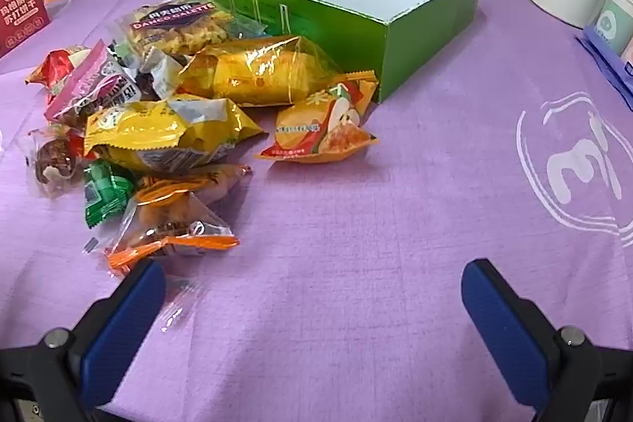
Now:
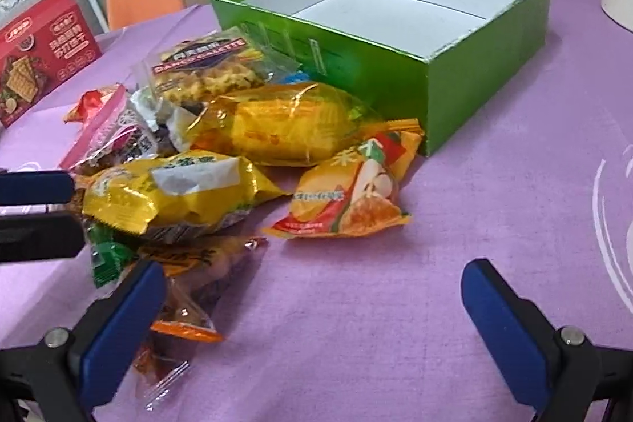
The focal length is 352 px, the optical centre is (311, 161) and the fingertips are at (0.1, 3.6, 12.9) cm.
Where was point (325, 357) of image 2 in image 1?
[319, 258]
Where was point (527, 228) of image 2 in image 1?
[464, 157]
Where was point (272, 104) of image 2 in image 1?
[255, 53]
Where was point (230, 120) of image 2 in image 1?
[210, 70]
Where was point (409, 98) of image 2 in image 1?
[367, 54]
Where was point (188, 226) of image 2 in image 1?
[191, 154]
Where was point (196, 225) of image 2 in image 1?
[198, 152]
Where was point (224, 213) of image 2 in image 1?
[217, 145]
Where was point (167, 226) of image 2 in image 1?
[178, 150]
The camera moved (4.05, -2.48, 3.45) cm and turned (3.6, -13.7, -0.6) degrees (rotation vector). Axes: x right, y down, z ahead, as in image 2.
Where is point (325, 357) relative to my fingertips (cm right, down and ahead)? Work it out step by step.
In image 1: (319, 258)
Lens distortion: large, but it mostly cancels out here
Corrected for the turn = (319, 258) rotated by (-3.6, 13.7, 0.6) degrees = (405, 287)
Parallax in x = 405 - 325 = 80 px
Pixels from centre = 405 - 311 = 94 px
Depth = (focal length * move right - pixels from centre * move ahead) / parallax = (352 * 4.05 - 94 * 3.45) / 80 = (1425.6 - 324.3) / 80 = 1101.3 / 80 = 13.8 cm
Right of the camera ≈ 0.6 cm
Down from the camera ≈ 8.6 cm
Offset = (right, down, depth) - fingertips = (0.6, 8.6, 13.8) - (0.1, 3.6, 12.9) = (0.5, 5.0, 0.9) cm
If I closed now, would that point be between the fingertips? no
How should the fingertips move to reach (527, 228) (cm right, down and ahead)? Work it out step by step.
In image 1: (464, 157)
Lens distortion: too large to triangulate
Depth by eye ≈ 16.0 cm
Right of the camera ≈ 11.5 cm
Down from the camera ≈ 3.6 cm
Offset = (right, down, depth) - fingertips = (11.5, 3.6, 16.0) - (0.1, 3.6, 12.9) = (11.4, 0.0, 3.1) cm
If I closed now, would that point be between the fingertips? no
